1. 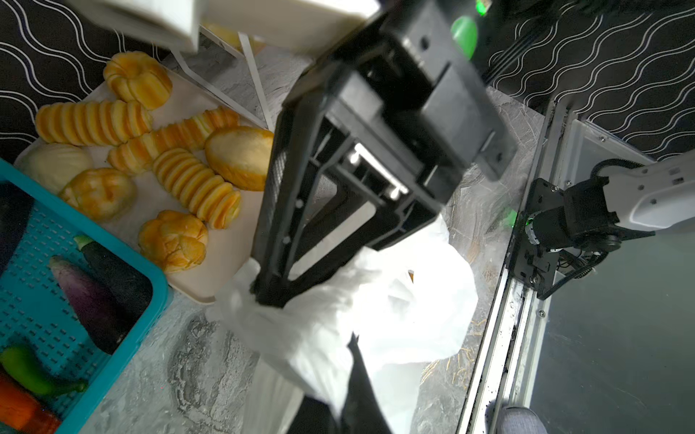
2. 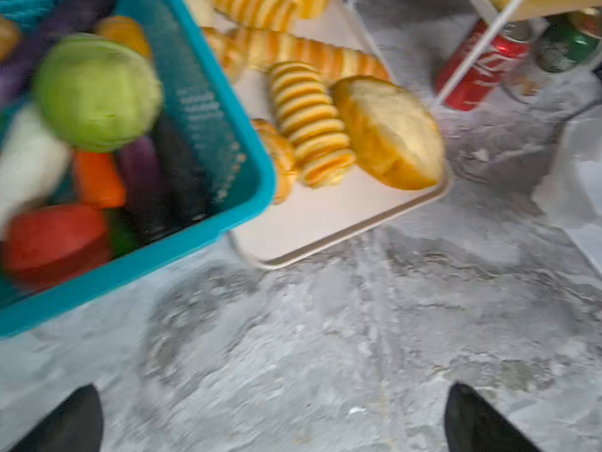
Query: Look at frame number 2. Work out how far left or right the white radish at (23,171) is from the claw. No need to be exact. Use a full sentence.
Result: I need to move sideways to line up with the white radish at (23,171), and the move is 8 in to the left.
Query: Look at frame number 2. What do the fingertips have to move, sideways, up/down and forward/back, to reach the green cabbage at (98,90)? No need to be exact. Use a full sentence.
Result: Along the gripper's own axes, the green cabbage at (98,90) is offset from the fingertips by 5 in to the left, 0 in up and 10 in forward.
